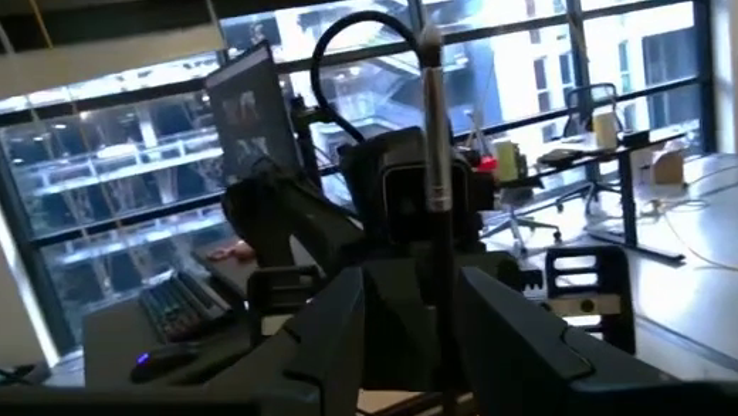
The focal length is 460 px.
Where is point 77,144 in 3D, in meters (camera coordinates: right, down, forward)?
(-2.050, -0.450, 3.216)

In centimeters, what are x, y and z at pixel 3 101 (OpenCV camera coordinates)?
(-236.0, -68.8, 294.5)

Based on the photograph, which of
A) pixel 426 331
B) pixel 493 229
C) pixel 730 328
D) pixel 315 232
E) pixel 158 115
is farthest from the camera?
pixel 493 229

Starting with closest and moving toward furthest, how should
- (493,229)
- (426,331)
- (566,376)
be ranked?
(566,376)
(426,331)
(493,229)

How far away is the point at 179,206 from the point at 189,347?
276.1 cm

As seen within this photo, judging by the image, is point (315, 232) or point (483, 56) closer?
point (315, 232)

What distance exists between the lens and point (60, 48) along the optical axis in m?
2.985

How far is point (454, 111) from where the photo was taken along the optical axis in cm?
392.4

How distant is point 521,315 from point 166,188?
3.673 meters

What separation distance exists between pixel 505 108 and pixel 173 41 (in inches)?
107.80

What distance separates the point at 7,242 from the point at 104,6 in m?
1.683

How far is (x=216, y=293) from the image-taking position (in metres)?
1.160

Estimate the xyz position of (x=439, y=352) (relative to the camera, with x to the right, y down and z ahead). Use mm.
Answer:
(23, 48, 152)

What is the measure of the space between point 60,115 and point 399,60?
2.544 m

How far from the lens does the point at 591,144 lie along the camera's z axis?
2.751m

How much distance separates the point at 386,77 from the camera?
3.800 meters

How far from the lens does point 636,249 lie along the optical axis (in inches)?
122.68

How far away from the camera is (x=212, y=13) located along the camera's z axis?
3238 mm

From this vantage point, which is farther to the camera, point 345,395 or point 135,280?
point 135,280

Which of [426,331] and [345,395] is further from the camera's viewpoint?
[426,331]

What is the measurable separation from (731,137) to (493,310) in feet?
19.511

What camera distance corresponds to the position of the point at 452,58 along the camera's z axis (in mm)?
3854

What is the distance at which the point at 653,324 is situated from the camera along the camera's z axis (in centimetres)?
226.0
